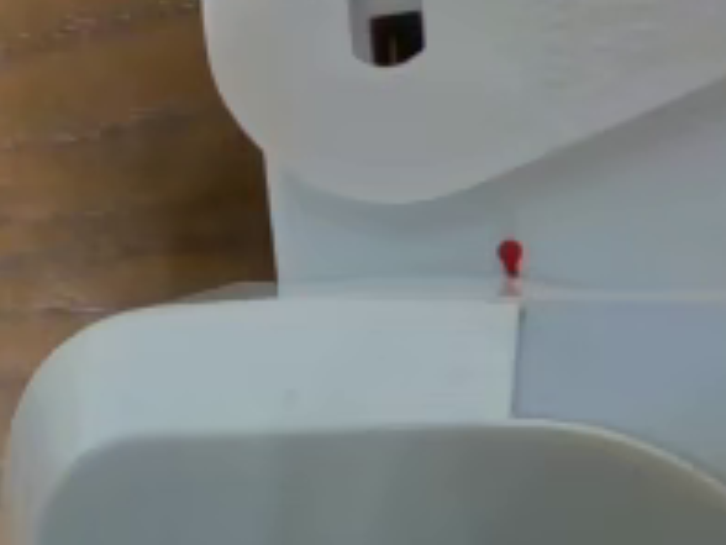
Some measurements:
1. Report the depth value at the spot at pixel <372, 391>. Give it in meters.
0.074 m
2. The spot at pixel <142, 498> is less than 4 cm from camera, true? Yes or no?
no
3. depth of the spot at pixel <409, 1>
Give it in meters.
0.100 m
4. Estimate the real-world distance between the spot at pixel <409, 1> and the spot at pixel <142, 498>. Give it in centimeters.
4.7 cm
